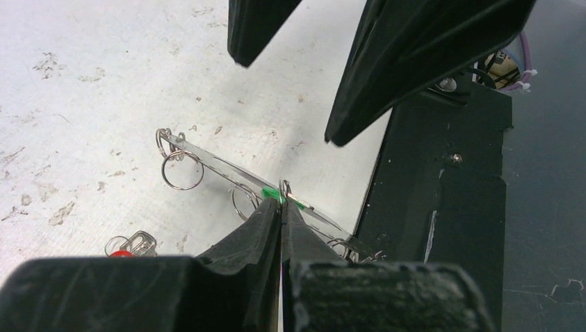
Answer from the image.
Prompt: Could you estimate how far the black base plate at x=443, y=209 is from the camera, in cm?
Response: I'd estimate 29.1 centimetres.

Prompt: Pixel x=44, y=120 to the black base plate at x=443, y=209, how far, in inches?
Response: That's roughly 15.3 inches.

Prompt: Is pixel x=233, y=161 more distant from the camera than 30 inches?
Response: no

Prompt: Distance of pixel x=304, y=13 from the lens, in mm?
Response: Maybe 408 millimetres.

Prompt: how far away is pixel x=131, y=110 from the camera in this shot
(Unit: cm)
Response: Maybe 29.5 centimetres.

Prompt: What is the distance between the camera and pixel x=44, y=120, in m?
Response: Approximately 0.277 metres.

